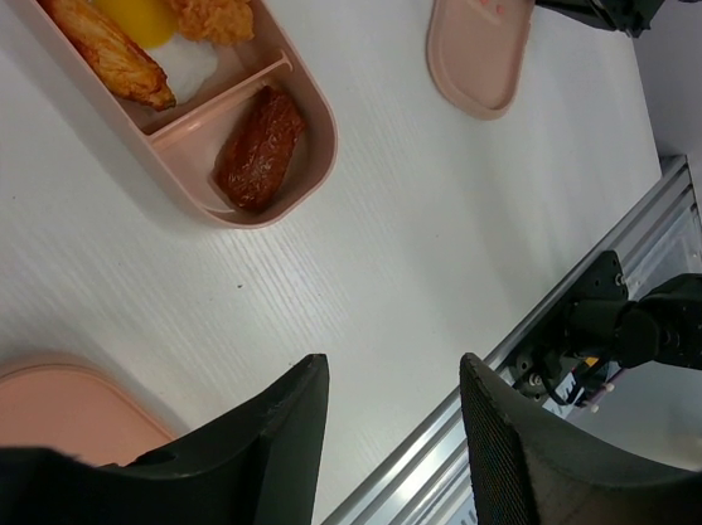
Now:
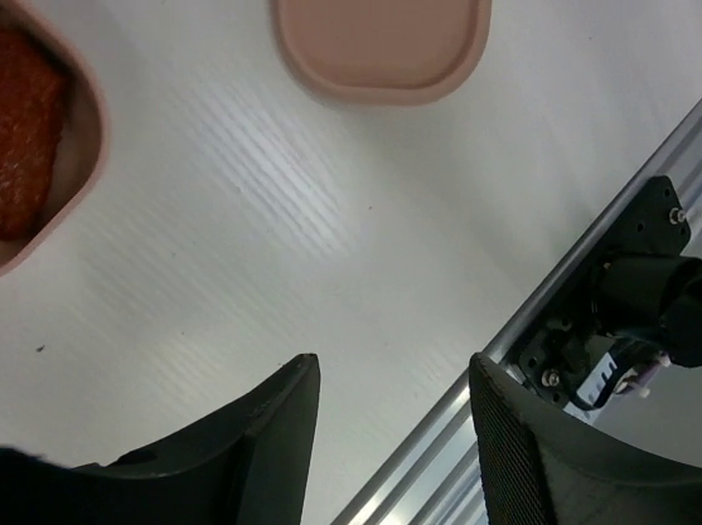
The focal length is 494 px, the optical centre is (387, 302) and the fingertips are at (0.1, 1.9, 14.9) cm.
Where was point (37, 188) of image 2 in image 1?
[276, 182]
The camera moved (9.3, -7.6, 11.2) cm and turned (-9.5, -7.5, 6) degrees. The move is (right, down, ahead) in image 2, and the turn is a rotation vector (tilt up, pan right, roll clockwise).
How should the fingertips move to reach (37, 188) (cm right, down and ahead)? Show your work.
In image 1: (276, 182)
Lens distortion: small
Without the rotation = (276, 182) rotated by (9.5, 7.5, -6) degrees = (322, 104)
Disparity in x = 322 − 37 = 285 px
Pixels from centre = 322 − 387 = -65 px
Depth = (focal length × move right − pixels from centre × move ahead) / disparity = (494 × 9.3 − (-65) × 11.2) / 285 = (4594.2 − (-728)) / 285 = 5322.2 / 285 = 18.7 cm
Right of the camera ≈ -13.4 cm
Down from the camera ≈ -4.4 cm
Offset = (right, down, depth) − fingertips = (-13.4, -4.4, 18.7) − (0.1, 1.9, 14.9) = (-13.5, -6.3, 3.8) cm
Would the fingertips close on that exact spot? no
